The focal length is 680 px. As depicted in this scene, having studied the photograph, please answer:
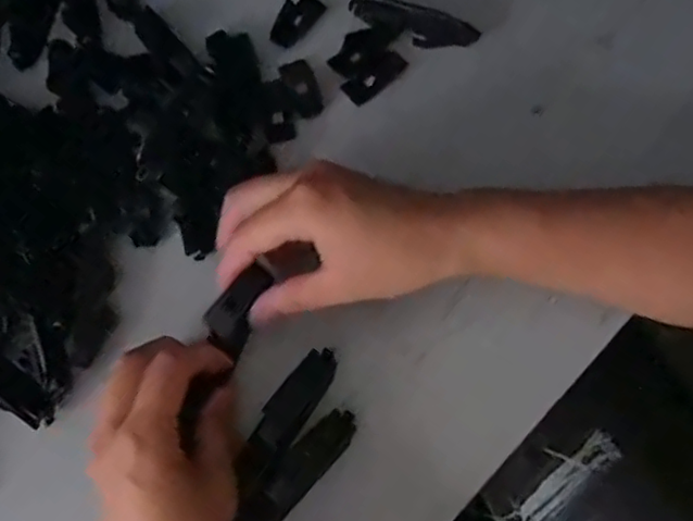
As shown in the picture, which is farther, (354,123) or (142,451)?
(354,123)

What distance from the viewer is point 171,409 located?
311 mm

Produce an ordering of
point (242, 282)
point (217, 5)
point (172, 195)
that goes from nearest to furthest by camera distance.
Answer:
1. point (242, 282)
2. point (172, 195)
3. point (217, 5)

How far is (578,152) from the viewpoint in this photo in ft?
1.387

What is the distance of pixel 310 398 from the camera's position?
0.355 meters

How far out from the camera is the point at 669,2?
0.451 metres

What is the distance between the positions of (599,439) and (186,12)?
38.7 centimetres

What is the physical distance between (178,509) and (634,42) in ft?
1.276

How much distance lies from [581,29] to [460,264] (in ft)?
0.685

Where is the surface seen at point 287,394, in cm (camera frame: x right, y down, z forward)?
(-3.1, 6.9, 35.1)

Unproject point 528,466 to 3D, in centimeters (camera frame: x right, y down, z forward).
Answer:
(12.3, 14.0, 46.5)

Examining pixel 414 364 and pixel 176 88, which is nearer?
pixel 414 364

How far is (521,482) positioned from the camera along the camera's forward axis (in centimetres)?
46.5

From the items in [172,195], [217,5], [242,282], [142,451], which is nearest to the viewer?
[142,451]

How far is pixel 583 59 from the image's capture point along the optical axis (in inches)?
17.49

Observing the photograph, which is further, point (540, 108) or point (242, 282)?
point (540, 108)

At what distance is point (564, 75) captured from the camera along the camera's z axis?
44.1cm

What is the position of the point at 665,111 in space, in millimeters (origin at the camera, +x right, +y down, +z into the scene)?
(202, -94, 441)

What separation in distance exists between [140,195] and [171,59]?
9.8cm

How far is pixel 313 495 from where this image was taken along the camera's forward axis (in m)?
0.371

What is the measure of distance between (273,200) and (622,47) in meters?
0.267

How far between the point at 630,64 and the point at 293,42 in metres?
0.216

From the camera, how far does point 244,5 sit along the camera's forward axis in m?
0.448
